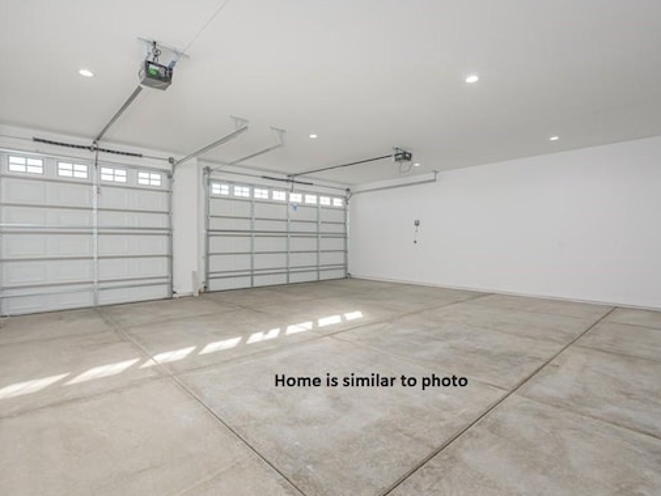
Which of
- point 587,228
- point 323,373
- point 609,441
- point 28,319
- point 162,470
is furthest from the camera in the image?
point 587,228

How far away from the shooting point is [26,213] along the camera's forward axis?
17.7 ft

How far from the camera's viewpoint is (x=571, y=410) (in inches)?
99.2

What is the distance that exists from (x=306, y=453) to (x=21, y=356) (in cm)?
343

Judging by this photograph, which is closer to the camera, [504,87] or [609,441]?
[609,441]

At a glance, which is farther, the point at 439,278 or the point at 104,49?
the point at 439,278

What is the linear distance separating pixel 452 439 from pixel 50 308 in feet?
21.7

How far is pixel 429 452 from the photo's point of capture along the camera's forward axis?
199 cm

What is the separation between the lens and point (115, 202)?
6296 millimetres

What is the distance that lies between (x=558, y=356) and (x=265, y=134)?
5280mm

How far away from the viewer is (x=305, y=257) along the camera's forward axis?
10.1 metres

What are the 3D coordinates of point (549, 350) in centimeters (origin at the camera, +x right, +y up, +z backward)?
(248, -116, -390)

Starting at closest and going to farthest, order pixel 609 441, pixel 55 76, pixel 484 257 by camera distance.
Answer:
pixel 609 441, pixel 55 76, pixel 484 257

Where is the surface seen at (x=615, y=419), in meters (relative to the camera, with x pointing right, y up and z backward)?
(1.98, -1.19, -2.41)

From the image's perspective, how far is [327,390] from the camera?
9.14ft

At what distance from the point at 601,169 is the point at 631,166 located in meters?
0.43

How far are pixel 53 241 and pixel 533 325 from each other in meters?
7.92

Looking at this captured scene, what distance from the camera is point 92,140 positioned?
6.02 m

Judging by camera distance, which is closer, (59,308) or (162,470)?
(162,470)

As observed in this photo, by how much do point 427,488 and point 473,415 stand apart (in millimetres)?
905

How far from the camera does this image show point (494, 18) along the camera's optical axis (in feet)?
9.32

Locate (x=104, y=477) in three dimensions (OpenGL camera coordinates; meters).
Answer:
(-1.17, -1.19, -1.70)

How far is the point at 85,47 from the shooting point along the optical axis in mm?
3159
